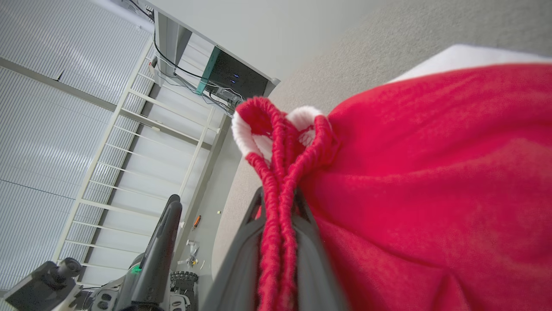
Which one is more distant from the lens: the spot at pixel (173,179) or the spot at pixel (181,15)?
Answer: spot at pixel (173,179)
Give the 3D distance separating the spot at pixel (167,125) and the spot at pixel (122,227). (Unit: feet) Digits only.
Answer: 3.2
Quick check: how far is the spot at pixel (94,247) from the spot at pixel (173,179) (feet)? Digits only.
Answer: 2.7
